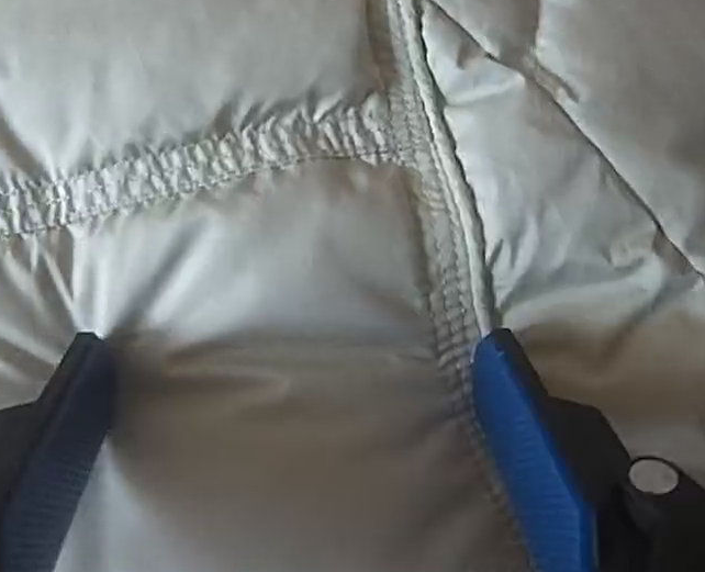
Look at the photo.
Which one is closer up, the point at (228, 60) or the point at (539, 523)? the point at (539, 523)
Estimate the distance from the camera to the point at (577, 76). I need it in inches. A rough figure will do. approx. 5 inches
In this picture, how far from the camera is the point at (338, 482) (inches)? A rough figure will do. approx. 5 inches
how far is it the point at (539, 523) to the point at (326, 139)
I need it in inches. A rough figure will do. approx. 3 inches
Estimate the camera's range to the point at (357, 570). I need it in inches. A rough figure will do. approx. 4 inches
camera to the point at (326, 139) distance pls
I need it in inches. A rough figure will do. approx. 5 inches
